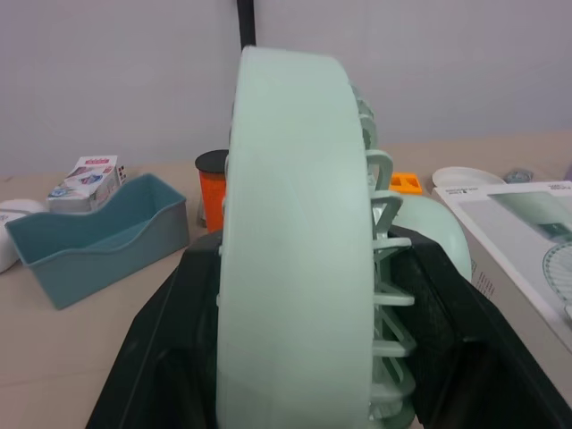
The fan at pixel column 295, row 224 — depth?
0.058 m, roughly.
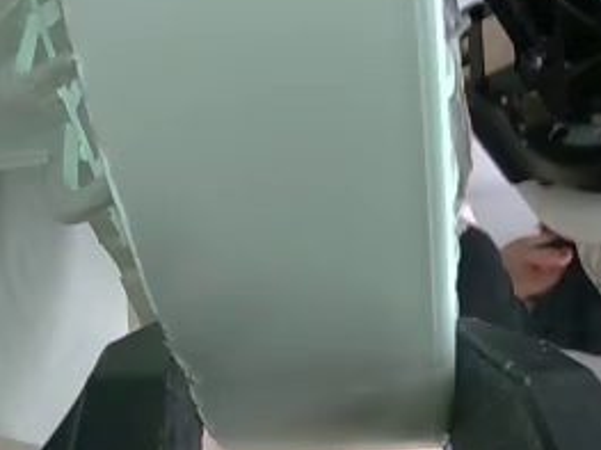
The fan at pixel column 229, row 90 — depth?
0.064 m, roughly.
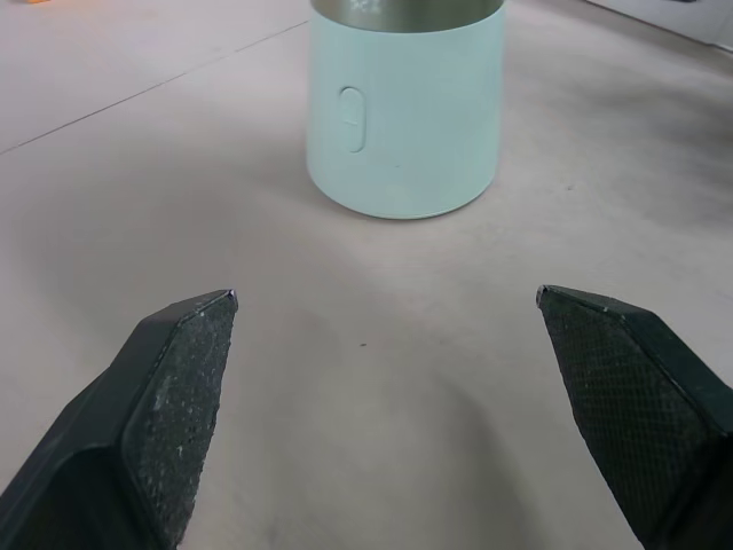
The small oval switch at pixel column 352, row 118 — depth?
0.146 m, roughly.
